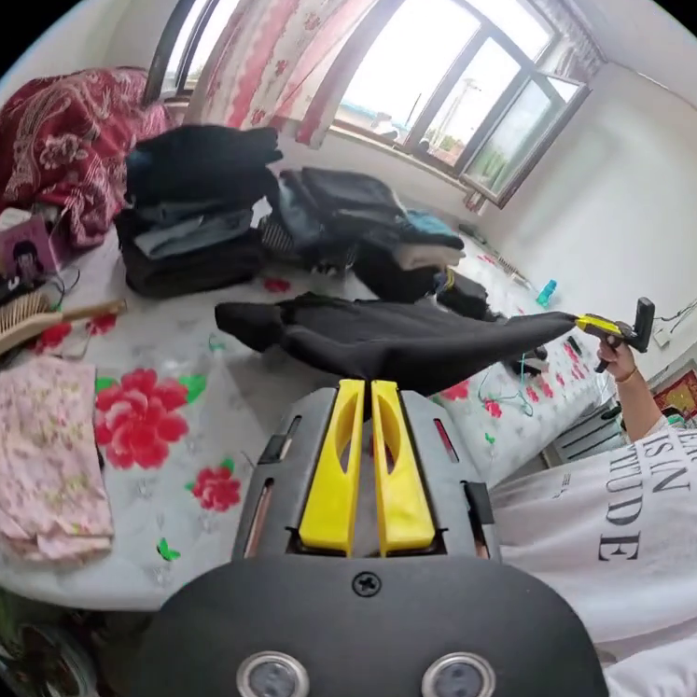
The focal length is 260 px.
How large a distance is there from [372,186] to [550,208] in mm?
2008

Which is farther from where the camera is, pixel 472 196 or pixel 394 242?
pixel 472 196

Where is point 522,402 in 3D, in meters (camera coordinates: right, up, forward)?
(0.653, -0.189, 0.834)

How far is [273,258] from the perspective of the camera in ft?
2.671

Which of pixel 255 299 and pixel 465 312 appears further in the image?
pixel 465 312

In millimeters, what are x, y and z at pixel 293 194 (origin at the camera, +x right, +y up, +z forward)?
(-157, 428, 665)

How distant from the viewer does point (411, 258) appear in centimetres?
86.7

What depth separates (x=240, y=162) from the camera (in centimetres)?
53.0

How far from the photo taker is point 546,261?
72.60 inches

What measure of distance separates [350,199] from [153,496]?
792mm

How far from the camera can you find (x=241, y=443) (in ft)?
1.435

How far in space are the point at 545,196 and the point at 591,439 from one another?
205.0 cm

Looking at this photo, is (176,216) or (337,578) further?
(176,216)

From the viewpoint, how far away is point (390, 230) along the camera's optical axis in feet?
2.511

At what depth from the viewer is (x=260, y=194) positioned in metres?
0.647

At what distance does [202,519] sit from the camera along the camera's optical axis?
1.057 feet

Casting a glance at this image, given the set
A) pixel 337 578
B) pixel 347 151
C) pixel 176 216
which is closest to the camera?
pixel 337 578

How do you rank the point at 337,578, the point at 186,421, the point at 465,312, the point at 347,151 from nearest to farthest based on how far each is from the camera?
1. the point at 337,578
2. the point at 186,421
3. the point at 465,312
4. the point at 347,151

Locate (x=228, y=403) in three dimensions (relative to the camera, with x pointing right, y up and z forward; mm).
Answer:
(-237, -101, 479)

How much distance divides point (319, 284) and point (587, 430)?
2.101 m

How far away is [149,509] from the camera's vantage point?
29.9 cm

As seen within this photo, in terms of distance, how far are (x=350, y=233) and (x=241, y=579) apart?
738 millimetres

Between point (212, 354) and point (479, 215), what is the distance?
250.6 cm
